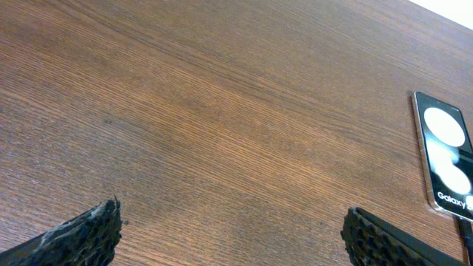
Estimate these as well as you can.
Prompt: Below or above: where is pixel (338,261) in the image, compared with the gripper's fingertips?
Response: below

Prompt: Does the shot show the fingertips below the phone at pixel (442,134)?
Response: yes

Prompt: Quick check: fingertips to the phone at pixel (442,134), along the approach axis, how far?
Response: approximately 194mm

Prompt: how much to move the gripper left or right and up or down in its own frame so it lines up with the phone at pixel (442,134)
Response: right 255mm, down 58mm

